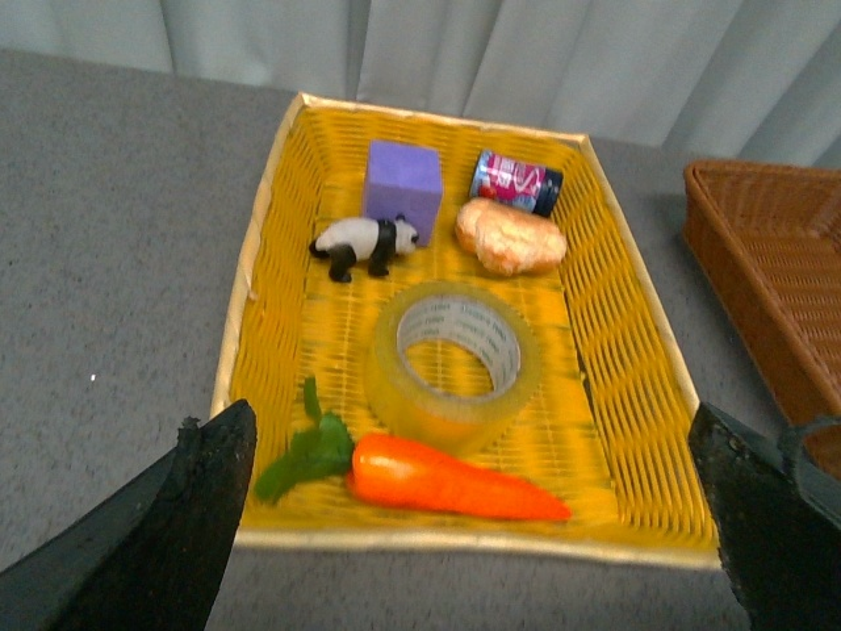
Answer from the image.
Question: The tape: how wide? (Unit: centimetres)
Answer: I'd estimate 10.4 cm.

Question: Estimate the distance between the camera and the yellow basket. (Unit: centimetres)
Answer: 37.4 cm.

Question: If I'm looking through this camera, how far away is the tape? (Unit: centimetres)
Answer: Around 37.2 cm.

